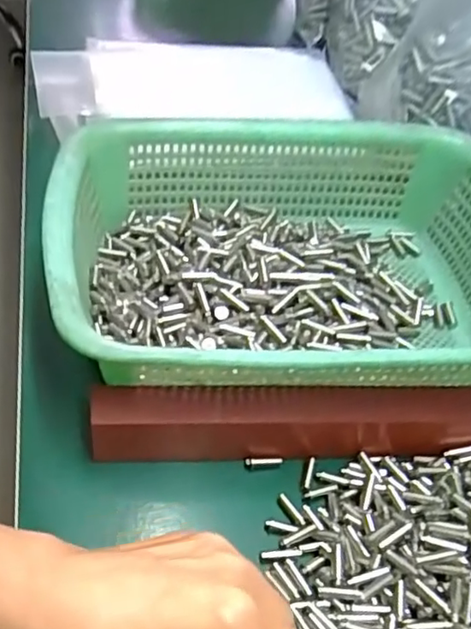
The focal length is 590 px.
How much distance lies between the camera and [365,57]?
65.4cm

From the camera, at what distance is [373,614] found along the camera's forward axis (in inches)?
10.61

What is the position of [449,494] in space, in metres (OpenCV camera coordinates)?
(0.115, 0.099, 0.317)

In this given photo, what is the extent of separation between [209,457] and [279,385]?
0.187 feet

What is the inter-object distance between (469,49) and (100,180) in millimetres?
329

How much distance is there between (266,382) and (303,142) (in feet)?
0.66

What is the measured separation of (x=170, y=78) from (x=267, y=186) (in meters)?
0.20

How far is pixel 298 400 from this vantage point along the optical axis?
32.7 cm

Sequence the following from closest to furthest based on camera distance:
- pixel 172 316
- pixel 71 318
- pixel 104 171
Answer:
pixel 71 318, pixel 172 316, pixel 104 171

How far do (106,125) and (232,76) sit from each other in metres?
0.23

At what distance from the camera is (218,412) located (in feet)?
1.02

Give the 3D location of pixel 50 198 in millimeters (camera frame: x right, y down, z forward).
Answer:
(-108, -63, 357)

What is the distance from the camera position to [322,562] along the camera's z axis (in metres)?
0.29

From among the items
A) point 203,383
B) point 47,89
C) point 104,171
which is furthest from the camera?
point 47,89

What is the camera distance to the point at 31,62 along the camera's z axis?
22.86 inches

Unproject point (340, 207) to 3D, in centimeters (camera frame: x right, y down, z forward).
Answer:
(7.8, -7.4, 49.2)

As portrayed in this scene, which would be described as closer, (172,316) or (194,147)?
(172,316)

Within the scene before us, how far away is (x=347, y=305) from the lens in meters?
0.39

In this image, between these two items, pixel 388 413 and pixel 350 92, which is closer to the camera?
pixel 388 413

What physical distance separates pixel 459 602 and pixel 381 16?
54.0cm

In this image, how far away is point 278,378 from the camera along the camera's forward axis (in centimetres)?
33.0

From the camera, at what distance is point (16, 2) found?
2393mm

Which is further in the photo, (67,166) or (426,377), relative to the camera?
(67,166)
